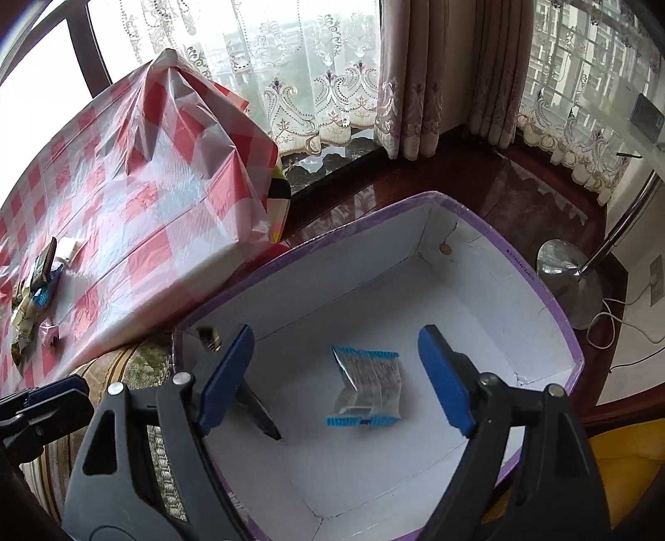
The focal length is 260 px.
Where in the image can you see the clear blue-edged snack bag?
[368,391]

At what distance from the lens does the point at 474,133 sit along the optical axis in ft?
3.977

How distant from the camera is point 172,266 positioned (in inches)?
7.61

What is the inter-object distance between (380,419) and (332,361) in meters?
0.087

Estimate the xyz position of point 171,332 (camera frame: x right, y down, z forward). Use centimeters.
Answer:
(-15.4, 6.9, 19.7)

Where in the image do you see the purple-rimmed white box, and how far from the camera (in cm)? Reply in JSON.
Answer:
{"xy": [491, 233], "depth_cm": 22.4}

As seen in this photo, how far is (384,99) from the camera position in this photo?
0.879 m

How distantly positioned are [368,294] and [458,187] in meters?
1.103

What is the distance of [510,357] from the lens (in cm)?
24.4

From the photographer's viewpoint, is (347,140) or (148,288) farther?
(347,140)

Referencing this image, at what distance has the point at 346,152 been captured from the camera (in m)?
1.126

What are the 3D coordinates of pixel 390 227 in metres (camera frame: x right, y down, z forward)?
(0.057, -0.033, 0.263)

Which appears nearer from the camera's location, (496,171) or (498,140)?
(498,140)

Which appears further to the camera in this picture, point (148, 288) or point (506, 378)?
point (506, 378)

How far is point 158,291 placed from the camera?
17.9 cm

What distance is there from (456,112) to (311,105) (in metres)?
0.841

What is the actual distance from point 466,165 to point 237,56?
4.137 feet

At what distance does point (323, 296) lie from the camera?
30.1 cm

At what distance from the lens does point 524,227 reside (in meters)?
1.022
